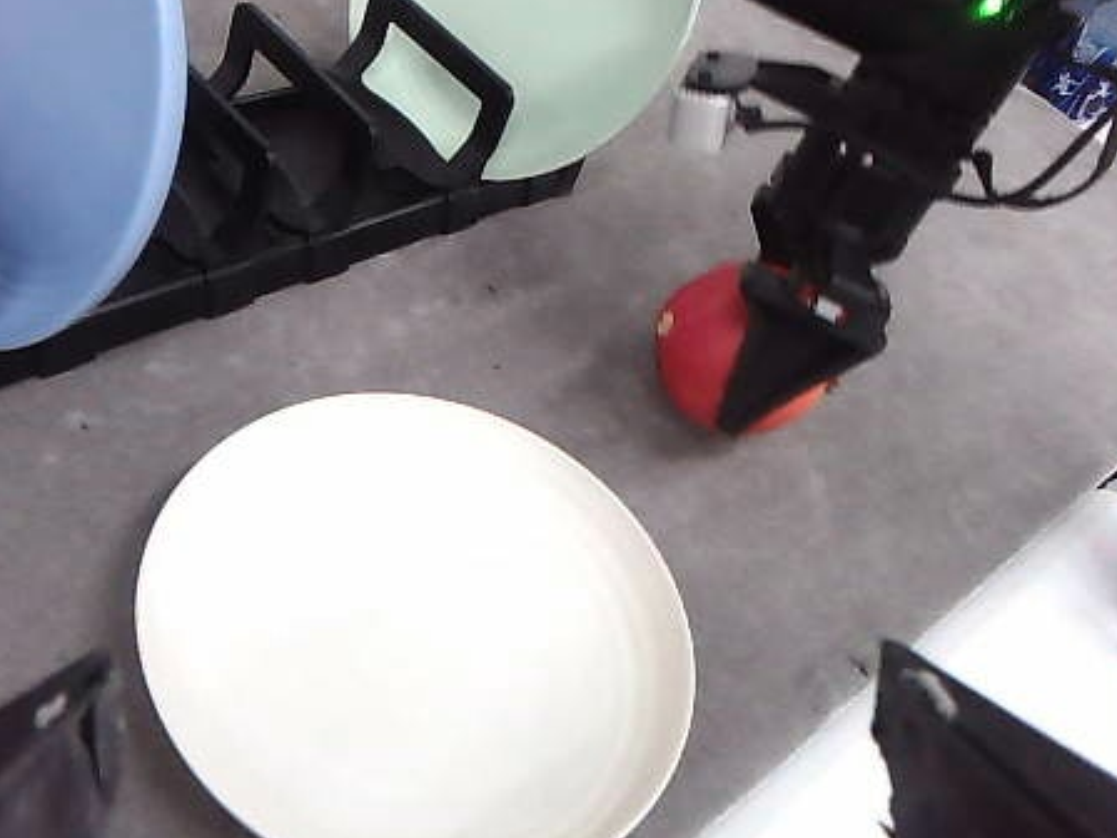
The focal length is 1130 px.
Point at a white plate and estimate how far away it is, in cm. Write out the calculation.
Pixel: (415, 634)
Endpoints: (179, 489), (652, 805)
Size in pixels = sqrt((652 - 179)**2 + (805 - 489)**2) = 569 px
Real size ~ 19.9 cm
Distance = focal length * real size / size in pixels = 1130 * 19.9 / 569 = 39.5 cm
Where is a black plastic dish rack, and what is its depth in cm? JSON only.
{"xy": [305, 178], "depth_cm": 55.1}
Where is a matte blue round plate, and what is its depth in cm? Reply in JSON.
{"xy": [6, 23], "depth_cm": 43.3}
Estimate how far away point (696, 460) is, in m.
0.538
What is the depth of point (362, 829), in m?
0.365
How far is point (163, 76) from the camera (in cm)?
36.0
